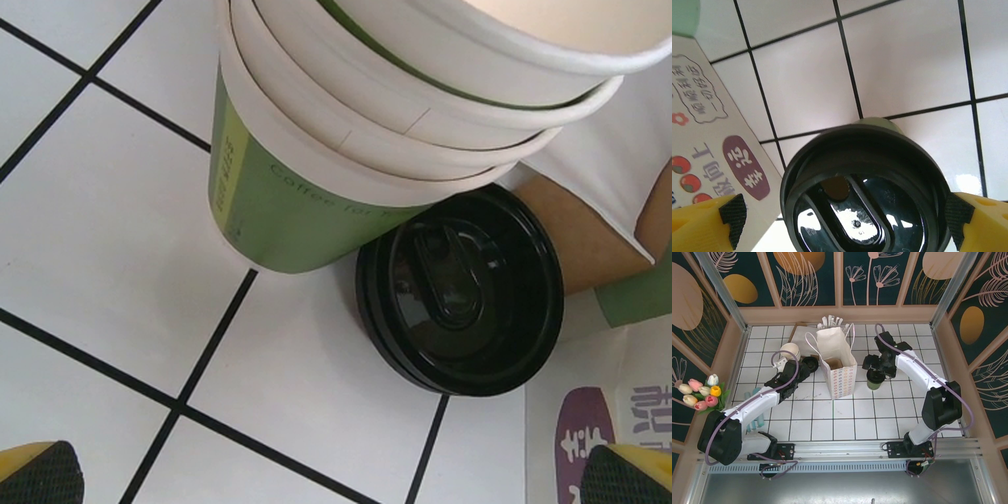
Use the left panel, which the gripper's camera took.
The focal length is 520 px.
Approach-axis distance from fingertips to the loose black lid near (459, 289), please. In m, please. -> About 0.13 metres along the axis.
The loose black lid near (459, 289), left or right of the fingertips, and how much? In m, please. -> From here, 0.06 metres right.
